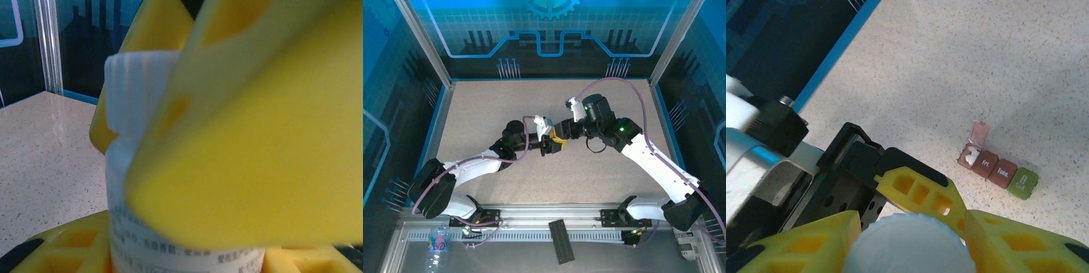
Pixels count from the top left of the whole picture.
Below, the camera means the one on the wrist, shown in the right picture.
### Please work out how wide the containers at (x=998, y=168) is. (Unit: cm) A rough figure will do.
It's about 3cm across.

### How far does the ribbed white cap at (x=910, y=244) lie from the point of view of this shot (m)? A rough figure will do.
0.07m or so.

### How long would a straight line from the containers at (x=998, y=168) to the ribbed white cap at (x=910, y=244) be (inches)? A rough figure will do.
roughly 12in

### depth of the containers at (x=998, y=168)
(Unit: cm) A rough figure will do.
The containers at (x=998, y=168) sits about 33cm away.

